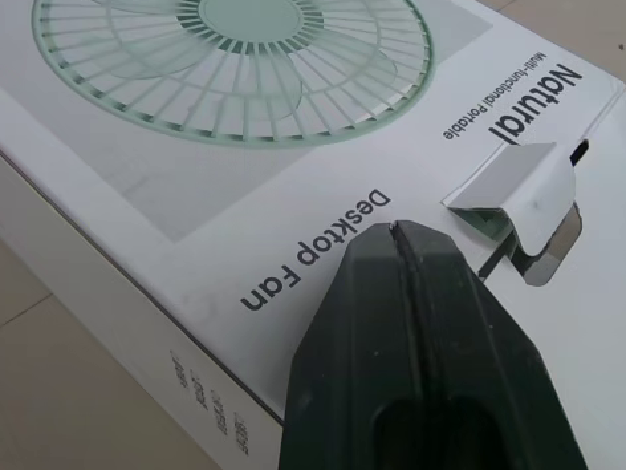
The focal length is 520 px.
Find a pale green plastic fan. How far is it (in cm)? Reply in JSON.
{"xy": [211, 35], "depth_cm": 13.9}
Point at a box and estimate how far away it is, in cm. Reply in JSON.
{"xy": [187, 105], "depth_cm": 12.0}
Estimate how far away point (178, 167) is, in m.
0.109
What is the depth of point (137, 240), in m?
0.097
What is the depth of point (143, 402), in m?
0.150
